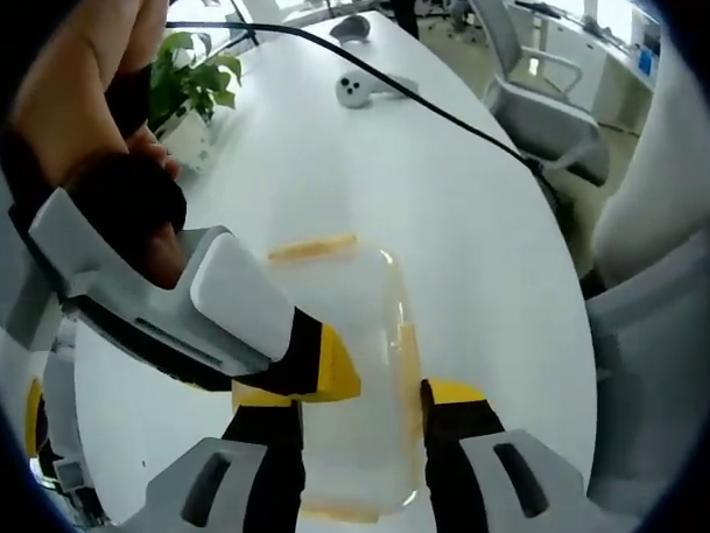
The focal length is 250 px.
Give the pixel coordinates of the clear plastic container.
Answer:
[358, 359]

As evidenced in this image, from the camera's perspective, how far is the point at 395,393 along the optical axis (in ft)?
0.575

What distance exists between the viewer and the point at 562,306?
16.1 cm

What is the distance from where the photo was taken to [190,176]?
0.393m

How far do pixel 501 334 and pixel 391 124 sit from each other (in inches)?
11.41

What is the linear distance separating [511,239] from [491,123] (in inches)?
7.41

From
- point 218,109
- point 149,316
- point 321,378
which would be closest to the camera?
point 149,316

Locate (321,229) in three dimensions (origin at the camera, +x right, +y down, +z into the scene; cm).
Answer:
(-3.5, -3.9, 25.3)

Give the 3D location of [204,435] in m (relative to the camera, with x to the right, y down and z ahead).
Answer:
(-0.169, 0.188, 0.189)

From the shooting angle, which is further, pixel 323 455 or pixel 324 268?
pixel 324 268

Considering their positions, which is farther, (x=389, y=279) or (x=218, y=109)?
(x=218, y=109)

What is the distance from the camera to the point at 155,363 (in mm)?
86

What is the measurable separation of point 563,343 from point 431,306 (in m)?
0.130

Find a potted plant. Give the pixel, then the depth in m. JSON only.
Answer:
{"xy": [188, 92], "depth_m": 0.286}

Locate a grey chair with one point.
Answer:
[546,104]

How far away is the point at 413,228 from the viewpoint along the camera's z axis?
0.228 metres

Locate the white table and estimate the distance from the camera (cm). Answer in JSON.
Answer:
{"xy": [482, 221], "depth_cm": 21.3}

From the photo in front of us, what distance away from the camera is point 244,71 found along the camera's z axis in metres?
0.684

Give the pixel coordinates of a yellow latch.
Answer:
[314, 247]

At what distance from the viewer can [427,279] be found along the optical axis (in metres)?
0.206

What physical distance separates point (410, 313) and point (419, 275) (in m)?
0.034

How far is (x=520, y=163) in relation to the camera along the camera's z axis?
22.6 centimetres
